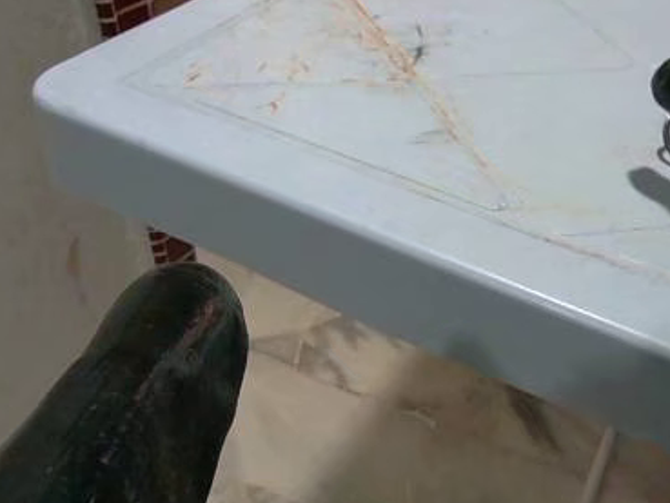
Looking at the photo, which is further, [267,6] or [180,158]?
[267,6]

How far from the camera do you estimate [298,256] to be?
0.870 ft

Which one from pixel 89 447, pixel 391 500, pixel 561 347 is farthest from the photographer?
pixel 391 500

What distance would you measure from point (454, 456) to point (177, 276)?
38.06 inches

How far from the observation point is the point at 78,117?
29.6 cm

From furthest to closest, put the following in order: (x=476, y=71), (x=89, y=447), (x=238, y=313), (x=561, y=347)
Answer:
(x=476, y=71) > (x=561, y=347) > (x=238, y=313) > (x=89, y=447)

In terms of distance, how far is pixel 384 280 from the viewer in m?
0.248

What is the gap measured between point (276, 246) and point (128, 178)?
70 millimetres

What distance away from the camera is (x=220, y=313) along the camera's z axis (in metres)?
0.094

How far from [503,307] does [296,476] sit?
82.6 centimetres

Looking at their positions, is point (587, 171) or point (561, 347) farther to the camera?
point (587, 171)

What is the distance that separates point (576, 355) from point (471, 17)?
0.707 feet

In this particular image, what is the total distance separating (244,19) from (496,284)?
20.5cm

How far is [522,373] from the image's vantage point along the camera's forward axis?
0.768 feet

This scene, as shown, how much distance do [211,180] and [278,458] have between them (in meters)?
0.805

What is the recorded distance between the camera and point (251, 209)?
0.266 m

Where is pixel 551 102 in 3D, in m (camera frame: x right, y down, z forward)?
(0.092, -0.063, 0.307)

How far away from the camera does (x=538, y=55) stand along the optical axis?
34.0 cm

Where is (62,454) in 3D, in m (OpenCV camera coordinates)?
(-0.022, 0.017, 0.063)

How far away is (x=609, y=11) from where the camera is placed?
0.381m

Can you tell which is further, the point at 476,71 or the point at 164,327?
the point at 476,71

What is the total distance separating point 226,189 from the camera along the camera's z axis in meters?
0.268

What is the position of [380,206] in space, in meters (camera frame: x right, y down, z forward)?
(0.016, -0.015, 0.253)
